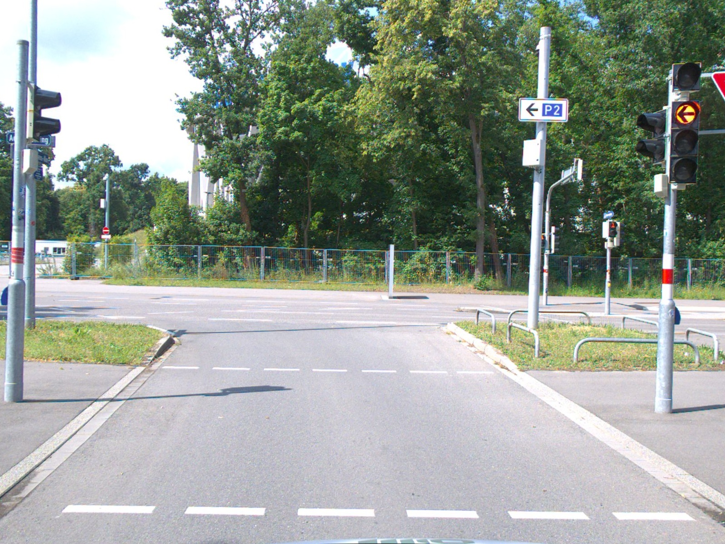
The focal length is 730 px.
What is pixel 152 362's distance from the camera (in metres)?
10.6

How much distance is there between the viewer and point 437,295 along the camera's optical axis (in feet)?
120

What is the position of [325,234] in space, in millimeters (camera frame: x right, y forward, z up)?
(-2588, 50494, 2490)

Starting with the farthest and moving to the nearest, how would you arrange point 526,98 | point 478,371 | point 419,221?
point 419,221, point 526,98, point 478,371

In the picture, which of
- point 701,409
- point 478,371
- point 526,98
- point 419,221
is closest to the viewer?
point 701,409

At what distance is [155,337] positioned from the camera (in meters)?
12.7

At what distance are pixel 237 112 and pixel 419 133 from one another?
12.4 metres

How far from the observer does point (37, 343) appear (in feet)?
37.3

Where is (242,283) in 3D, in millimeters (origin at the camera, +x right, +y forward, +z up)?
(-6466, 39557, -601)

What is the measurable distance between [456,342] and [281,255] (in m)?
31.1

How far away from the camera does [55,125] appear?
7.47 metres

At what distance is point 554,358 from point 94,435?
6.98 m

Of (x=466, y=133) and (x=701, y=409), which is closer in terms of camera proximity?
(x=701, y=409)

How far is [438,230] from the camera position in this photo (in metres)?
44.3

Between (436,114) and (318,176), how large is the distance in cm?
801

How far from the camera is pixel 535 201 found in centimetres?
4180

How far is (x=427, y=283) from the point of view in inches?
1633

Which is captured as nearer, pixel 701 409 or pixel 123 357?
pixel 701 409

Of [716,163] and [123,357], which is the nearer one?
[123,357]

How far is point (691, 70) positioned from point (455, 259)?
35.0 m

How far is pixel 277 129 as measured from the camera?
40787 millimetres

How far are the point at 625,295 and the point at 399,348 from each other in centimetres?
2888

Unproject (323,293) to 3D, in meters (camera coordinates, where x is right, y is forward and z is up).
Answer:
(-1.92, 36.18, -0.98)
